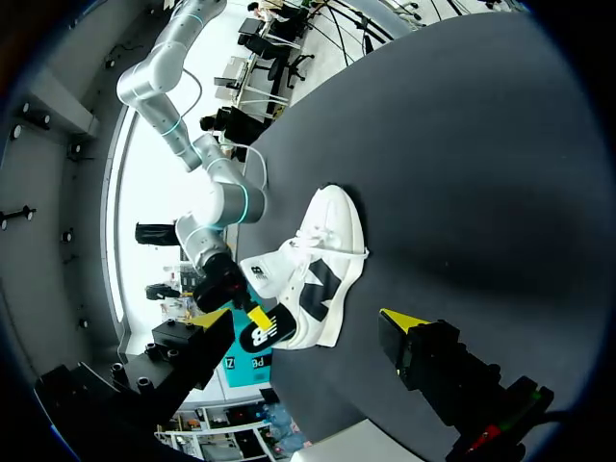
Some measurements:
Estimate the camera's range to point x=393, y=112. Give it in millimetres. Somewhere near 248 mm.
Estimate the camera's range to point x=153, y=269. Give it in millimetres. Somewhere near 2658 mm.
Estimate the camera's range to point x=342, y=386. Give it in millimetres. Somewhere near 302 mm.
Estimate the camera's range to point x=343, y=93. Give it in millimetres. Somewhere near 352 mm.
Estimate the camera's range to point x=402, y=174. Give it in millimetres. Somewhere near 241 mm.
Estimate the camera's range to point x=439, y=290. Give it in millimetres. Somewhere near 188 mm.
